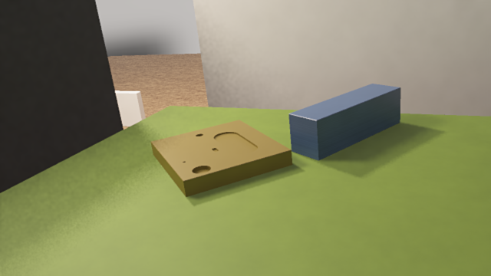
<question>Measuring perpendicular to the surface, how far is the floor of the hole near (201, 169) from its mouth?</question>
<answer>0.7 cm.</answer>
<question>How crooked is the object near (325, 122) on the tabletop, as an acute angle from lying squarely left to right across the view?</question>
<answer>38°.</answer>
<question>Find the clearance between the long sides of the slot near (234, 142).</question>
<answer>4.8 cm.</answer>
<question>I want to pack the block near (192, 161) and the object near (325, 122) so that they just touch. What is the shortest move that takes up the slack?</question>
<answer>2.8 cm.</answer>
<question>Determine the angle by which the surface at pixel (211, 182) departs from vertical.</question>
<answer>0°.</answer>
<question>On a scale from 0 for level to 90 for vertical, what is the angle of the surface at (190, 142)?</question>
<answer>0°.</answer>
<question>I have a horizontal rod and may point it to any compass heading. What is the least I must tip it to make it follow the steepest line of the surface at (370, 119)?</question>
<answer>90°.</answer>
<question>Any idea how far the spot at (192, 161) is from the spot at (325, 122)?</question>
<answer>23.1 cm.</answer>
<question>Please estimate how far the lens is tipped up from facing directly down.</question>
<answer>70°.</answer>
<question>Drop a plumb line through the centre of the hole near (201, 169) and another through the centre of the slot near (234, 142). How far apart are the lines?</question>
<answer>11.8 cm.</answer>
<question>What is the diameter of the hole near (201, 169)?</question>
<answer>3.0 cm.</answer>
